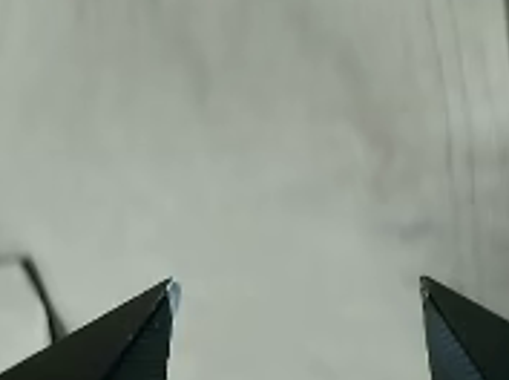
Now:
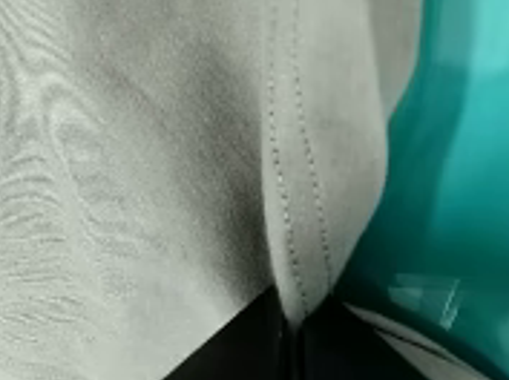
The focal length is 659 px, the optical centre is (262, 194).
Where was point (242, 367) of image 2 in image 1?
on the gripper
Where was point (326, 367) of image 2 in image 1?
on the gripper
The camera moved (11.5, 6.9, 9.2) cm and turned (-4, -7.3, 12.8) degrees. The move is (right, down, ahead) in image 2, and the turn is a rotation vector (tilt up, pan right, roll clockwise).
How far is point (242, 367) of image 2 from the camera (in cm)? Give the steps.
In image 1: it moves with the camera, so can't triangulate
Estimated depth ≈ 11.5 cm
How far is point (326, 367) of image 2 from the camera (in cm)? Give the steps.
In image 1: it moves with the camera, so can't triangulate
Estimated depth ≈ 11.5 cm
